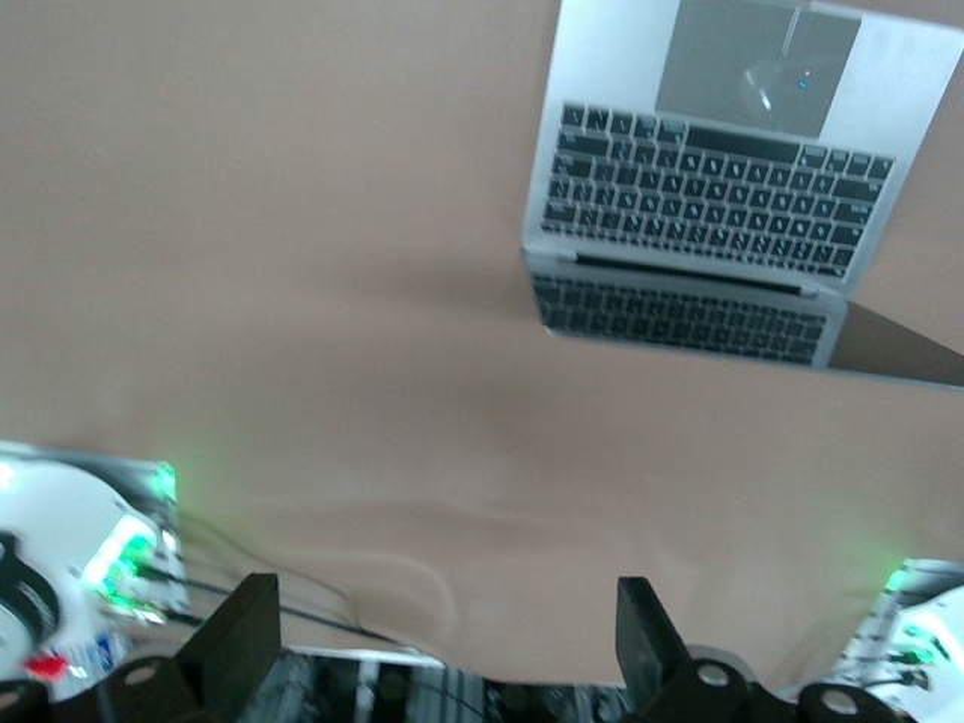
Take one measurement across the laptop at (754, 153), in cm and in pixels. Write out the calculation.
True span ≈ 30.2 cm
Edge pixels: (543, 111), (902, 183)
Apparent span = √((902 − 543)² + (183 − 111)²) = 366 px
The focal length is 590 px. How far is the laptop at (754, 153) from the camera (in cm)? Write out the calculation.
Depth = focal length × true span / apparent span = 590 × 30.2 / 366 = 48.7 cm
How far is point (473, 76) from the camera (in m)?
0.44
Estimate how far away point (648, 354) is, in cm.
54.4
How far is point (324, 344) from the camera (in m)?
0.53
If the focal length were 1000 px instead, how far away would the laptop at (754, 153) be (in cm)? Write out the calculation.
Depth = focal length × true span / apparent span = 1000 × 30.2 / 366 = 82.5 cm
